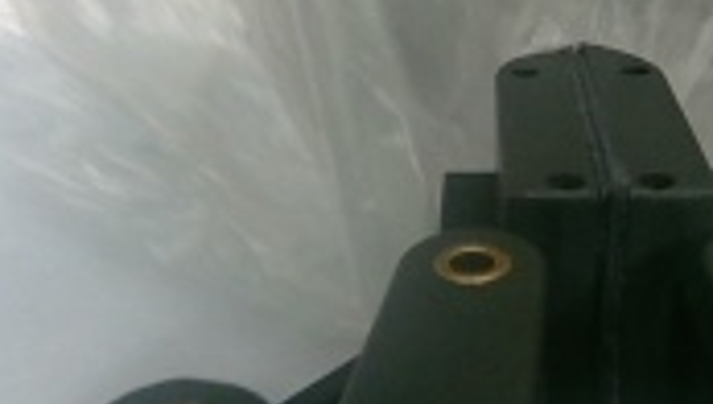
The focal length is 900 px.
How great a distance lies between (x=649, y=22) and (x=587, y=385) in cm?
6.5

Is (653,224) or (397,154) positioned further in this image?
(397,154)

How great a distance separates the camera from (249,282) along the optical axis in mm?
118

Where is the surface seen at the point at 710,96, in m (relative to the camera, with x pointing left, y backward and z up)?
(-0.051, -0.123, 0.015)

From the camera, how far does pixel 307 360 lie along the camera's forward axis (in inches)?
4.40

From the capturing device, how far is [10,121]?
0.127 metres

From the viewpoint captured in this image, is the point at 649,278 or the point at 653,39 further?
the point at 653,39

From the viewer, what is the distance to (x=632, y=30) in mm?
127

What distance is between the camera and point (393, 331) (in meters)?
0.069

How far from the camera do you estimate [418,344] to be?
2.66 inches

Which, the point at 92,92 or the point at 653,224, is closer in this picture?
the point at 653,224

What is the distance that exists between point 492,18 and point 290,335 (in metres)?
0.059

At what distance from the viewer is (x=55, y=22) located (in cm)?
13.6

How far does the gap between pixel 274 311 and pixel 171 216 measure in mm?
20

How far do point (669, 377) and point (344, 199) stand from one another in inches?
2.26

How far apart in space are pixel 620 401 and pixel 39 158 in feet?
0.269

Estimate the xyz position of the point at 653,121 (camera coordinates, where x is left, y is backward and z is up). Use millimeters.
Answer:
(-32, -92, 9)

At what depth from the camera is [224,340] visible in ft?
0.375

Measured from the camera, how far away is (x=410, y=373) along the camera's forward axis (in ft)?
0.212

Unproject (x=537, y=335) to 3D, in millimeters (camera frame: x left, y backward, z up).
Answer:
(-14, -67, -10)

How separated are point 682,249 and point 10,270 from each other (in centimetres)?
9.4
